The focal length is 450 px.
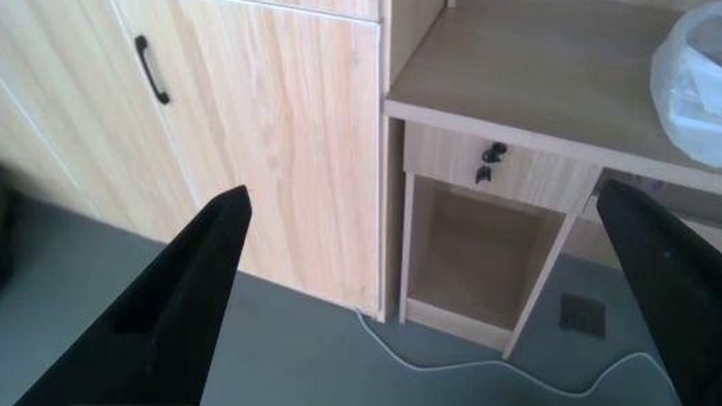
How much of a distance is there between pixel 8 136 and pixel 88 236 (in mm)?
263

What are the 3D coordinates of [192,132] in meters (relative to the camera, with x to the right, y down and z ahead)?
(-0.263, -0.109, 0.726)

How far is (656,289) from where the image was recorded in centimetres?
10.0

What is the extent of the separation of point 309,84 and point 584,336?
762 millimetres

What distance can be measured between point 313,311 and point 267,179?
0.36m

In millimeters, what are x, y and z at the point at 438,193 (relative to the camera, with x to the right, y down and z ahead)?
(159, -19, 927)

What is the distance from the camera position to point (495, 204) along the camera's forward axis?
1028 millimetres

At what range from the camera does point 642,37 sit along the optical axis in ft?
2.11

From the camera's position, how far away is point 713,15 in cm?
54.4

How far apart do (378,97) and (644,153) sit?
1.009 feet

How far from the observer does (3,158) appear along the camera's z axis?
3.391ft

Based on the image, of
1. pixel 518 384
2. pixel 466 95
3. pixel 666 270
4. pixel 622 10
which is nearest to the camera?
pixel 666 270

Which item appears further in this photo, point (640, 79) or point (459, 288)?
point (459, 288)

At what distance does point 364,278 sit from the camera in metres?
0.84

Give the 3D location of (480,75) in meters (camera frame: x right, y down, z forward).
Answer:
(0.155, -0.166, 0.590)

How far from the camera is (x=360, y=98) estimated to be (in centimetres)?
57.1

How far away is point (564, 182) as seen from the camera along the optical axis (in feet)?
1.82

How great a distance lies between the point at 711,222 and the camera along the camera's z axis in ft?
1.72

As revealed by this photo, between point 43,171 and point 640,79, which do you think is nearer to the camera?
point 640,79

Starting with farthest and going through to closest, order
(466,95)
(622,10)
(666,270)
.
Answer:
(622,10) → (466,95) → (666,270)

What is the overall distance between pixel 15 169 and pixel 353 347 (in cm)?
85.2

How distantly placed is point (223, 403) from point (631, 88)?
85.0 centimetres
